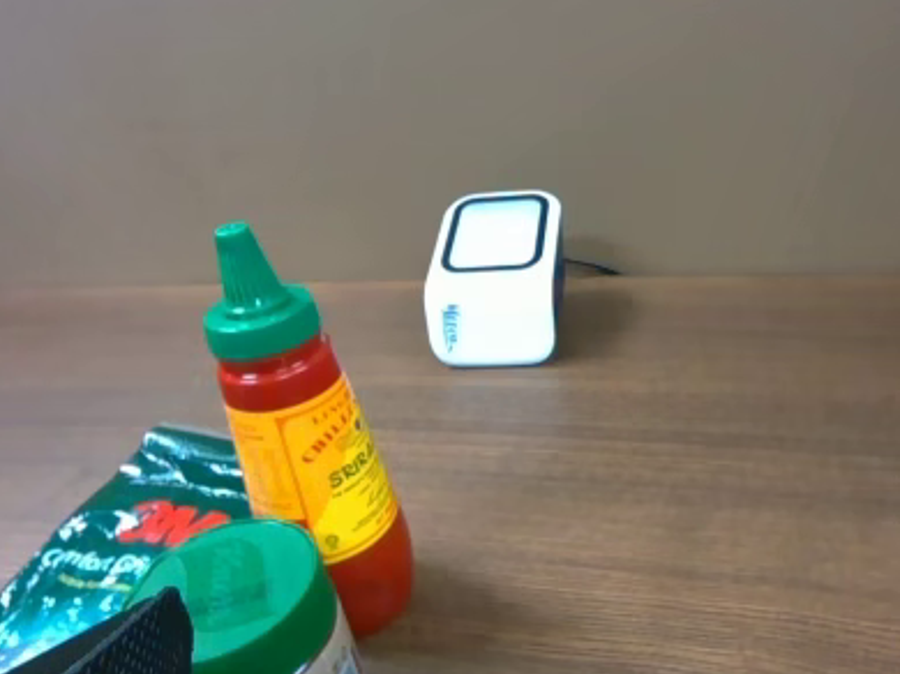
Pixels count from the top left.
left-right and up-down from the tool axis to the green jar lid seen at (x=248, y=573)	9.7 cm left and 8.9 cm down
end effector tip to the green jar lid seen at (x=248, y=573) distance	17.5 cm
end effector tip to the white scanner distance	42.5 cm
